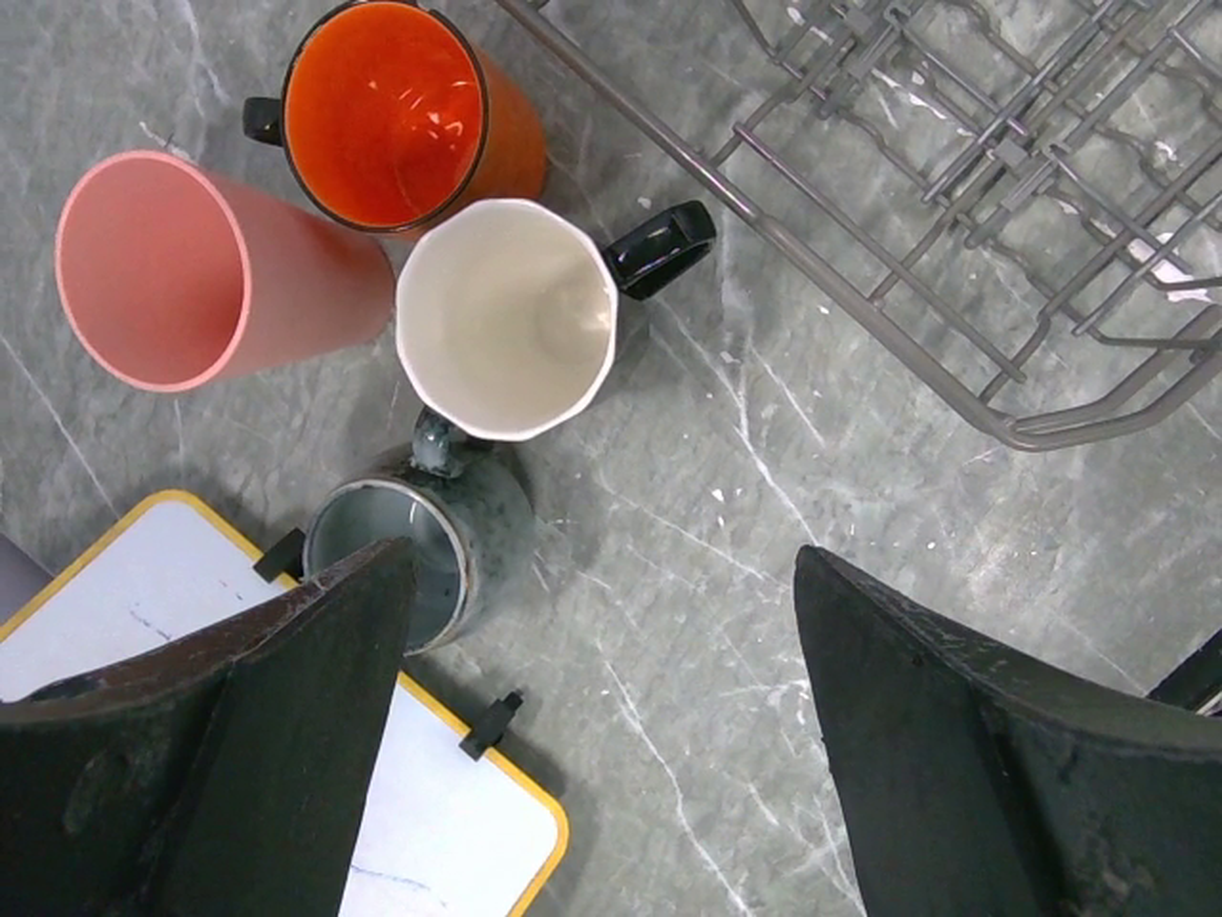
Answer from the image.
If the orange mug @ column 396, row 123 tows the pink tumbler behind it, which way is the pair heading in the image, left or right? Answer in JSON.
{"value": "right"}
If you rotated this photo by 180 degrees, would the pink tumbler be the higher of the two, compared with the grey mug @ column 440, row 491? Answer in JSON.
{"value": "no"}
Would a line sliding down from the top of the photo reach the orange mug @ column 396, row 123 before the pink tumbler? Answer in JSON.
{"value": "yes"}
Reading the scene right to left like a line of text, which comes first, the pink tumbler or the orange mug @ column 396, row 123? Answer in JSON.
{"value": "the orange mug"}
